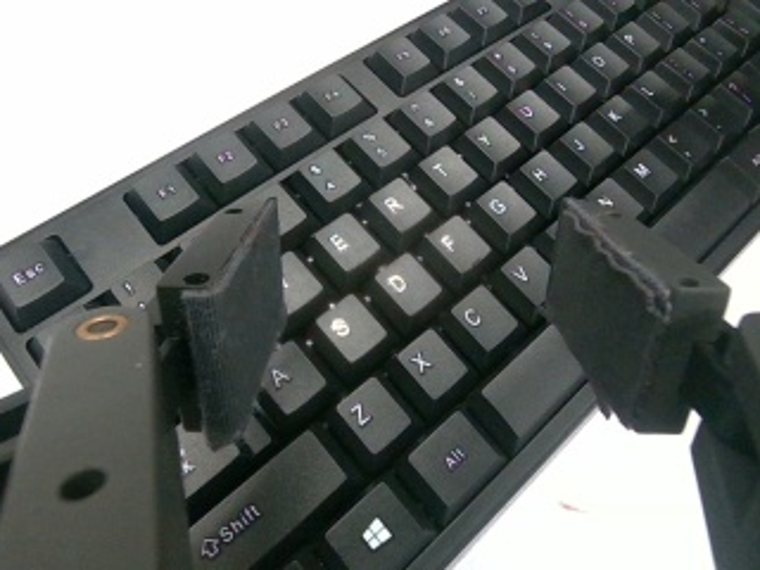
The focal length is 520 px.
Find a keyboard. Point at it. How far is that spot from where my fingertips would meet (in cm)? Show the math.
Where the fingertips would meet: at (405, 262), depth ~ 10.8 cm
Keyboard: at (521, 105), depth ~ 16.1 cm
Forward = object depth - fingertip depth = 16.1 - 10.8 = 5.3 cm
Right of the fingertips ~ 3.9 cm
Down from the fingertips ~ -5.1 cm
Total distance = sqrt(forward**2 + right**2 + down**2) = sqrt(5.3**2 + 3.9**2 + (-5.1)**2) = 8.3 cm
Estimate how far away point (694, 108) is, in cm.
17.0
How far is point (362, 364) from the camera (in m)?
0.12
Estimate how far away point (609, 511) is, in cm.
13.3
